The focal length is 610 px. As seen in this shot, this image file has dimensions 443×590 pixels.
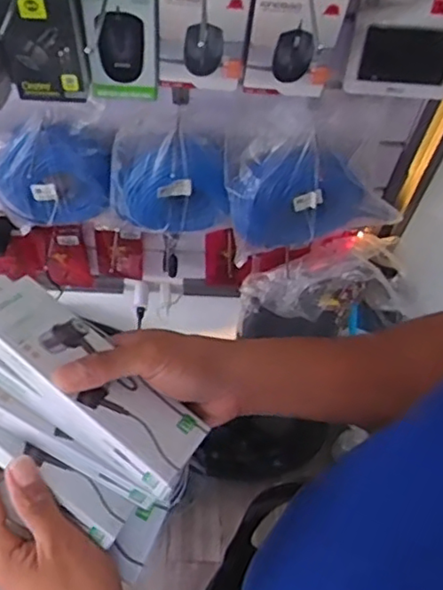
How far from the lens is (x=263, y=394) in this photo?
45.9 centimetres

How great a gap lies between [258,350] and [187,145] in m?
0.444

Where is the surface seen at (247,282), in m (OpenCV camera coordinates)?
(0.046, -0.024, 1.113)

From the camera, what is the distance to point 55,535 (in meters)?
0.405

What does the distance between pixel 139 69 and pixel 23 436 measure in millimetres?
454

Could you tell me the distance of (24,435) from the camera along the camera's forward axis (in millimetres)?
422

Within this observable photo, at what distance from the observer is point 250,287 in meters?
1.106

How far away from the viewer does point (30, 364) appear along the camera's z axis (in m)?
0.413

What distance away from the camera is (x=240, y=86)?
0.735 meters

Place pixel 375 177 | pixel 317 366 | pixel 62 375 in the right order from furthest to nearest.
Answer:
pixel 375 177 → pixel 317 366 → pixel 62 375

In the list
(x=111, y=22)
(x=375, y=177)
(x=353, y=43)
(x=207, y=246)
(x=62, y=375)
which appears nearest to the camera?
(x=62, y=375)

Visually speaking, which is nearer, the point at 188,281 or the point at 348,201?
the point at 348,201

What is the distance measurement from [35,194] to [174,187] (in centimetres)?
20.8

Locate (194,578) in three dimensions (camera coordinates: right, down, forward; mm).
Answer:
(-76, 776, 1739)

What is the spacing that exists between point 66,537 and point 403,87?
0.620 m

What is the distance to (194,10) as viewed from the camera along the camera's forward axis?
62.0 centimetres

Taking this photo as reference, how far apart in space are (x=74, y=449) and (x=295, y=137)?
0.530 metres

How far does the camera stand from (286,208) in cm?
87.3

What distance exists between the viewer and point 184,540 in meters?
1.754

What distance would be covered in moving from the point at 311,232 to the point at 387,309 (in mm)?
251

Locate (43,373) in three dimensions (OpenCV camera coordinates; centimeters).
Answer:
(-12.0, 5.2, 41.2)

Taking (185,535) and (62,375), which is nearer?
(62,375)

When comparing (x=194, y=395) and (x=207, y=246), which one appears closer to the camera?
(x=194, y=395)
